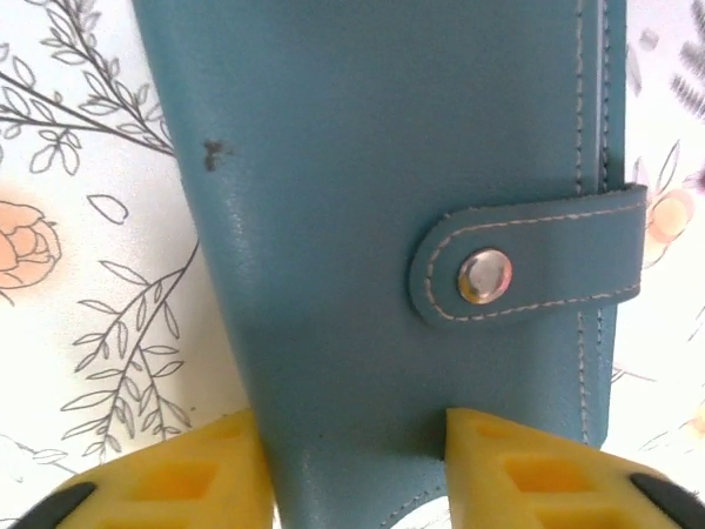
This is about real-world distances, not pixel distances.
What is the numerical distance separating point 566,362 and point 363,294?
0.160 feet

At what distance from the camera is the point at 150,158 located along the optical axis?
7.9cm

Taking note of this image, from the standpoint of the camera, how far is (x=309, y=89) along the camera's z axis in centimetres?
6.3

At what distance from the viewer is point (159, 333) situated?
0.288 ft

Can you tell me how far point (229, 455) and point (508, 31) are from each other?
0.260ft

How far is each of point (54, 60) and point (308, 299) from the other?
2.22 inches

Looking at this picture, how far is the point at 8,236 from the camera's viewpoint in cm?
7.9

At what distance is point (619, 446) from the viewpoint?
116mm

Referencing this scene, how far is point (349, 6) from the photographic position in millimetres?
62

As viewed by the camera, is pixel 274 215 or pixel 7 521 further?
pixel 7 521

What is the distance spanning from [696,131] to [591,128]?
0.034 metres

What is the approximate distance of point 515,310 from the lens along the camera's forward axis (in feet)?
0.268

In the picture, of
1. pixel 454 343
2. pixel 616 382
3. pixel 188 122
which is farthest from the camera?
pixel 616 382

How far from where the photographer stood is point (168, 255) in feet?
0.276

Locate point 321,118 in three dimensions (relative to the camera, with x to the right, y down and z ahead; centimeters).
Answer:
(-0.4, -2.1, 6.5)

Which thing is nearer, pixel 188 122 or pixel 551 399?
pixel 188 122

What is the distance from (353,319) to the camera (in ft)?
0.246

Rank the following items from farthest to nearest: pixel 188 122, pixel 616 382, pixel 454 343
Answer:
pixel 616 382 → pixel 454 343 → pixel 188 122

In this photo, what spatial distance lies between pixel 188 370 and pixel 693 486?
0.136m

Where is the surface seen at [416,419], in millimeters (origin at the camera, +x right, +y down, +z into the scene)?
(12, 29, 86)

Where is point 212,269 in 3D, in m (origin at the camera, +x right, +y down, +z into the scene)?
(-0.022, 0.001, 0.070)

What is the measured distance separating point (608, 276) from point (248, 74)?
0.072 meters

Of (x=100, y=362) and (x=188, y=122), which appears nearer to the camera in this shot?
(x=188, y=122)
